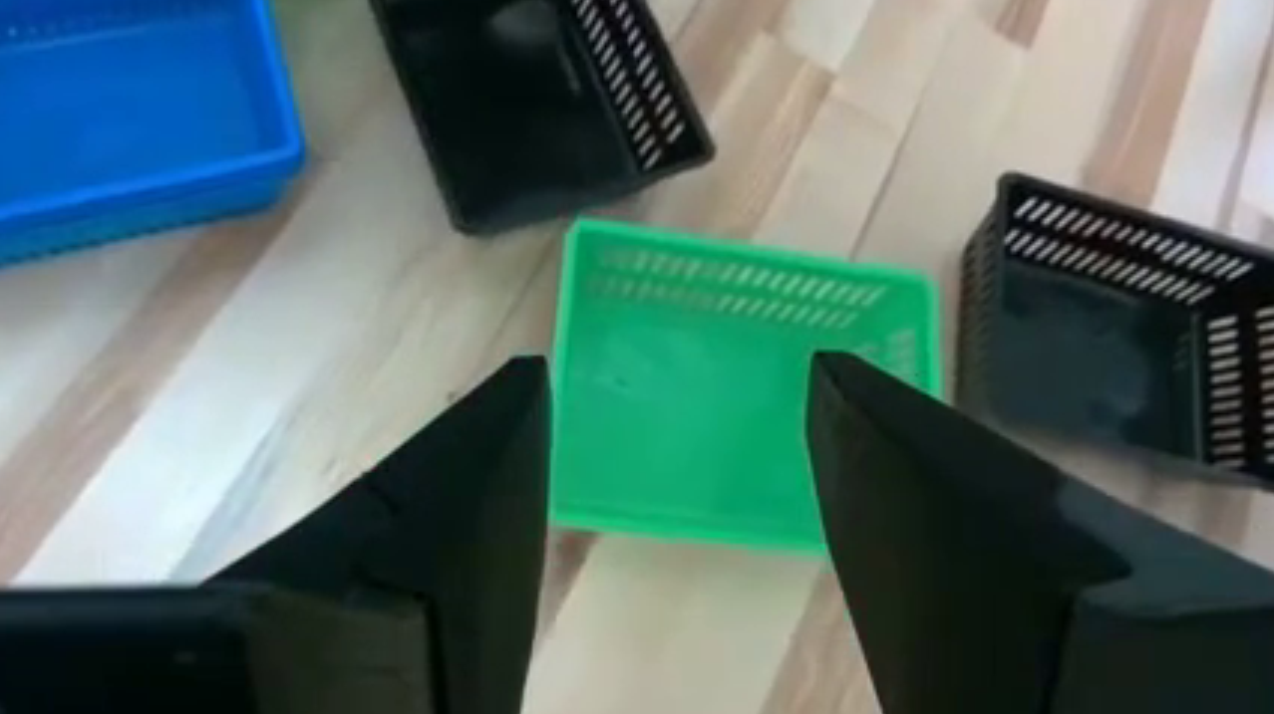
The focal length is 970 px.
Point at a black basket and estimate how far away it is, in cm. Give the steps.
Pixel: (1134, 321)
Opposite edges: (1126, 444), (1185, 227)
Span in pixels = sqrt((1185 - 1126)^2 + (444 - 227)^2) = 225 px
True span: about 10.6 cm
Depth = focal length * true span / span in pixels = 970 * 10.6 / 225 = 45.7 cm
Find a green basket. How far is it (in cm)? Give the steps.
Pixel: (695, 315)
Opposite edges: (728, 540), (759, 249)
Span in pixels = sqrt((759 - 728)^2 + (540 - 249)^2) = 293 px
True span: about 12.1 cm
Depth = focal length * true span / span in pixels = 970 * 12.1 / 293 = 40.1 cm
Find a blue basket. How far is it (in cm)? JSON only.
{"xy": [37, 73], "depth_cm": 39.4}
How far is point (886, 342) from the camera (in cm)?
41.4
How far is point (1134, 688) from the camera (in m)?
0.051
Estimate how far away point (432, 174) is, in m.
0.431
